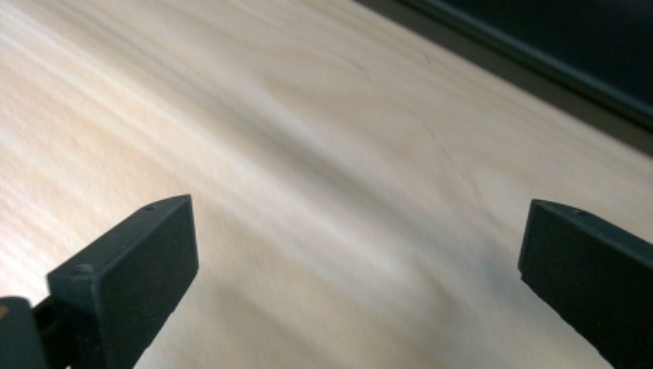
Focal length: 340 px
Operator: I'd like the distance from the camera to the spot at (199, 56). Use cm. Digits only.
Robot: 20.7
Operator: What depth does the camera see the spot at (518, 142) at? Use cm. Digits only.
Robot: 20.7
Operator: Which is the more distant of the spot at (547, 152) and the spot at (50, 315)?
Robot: spot at (547, 152)
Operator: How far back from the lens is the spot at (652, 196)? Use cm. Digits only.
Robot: 20.0
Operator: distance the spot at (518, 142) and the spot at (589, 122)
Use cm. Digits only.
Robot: 5.7
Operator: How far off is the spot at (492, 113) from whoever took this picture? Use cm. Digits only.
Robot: 21.5
